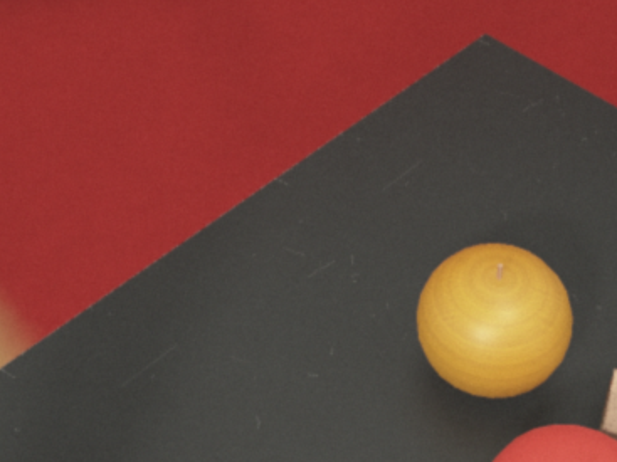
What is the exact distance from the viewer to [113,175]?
6.433 ft

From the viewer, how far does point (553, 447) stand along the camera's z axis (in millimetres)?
382

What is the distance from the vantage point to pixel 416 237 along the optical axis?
561 millimetres

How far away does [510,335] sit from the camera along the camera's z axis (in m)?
0.429

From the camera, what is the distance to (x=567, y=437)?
387mm

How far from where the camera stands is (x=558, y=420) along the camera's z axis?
47.0 centimetres

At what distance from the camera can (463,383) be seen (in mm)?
451

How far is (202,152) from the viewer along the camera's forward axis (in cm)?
198.4
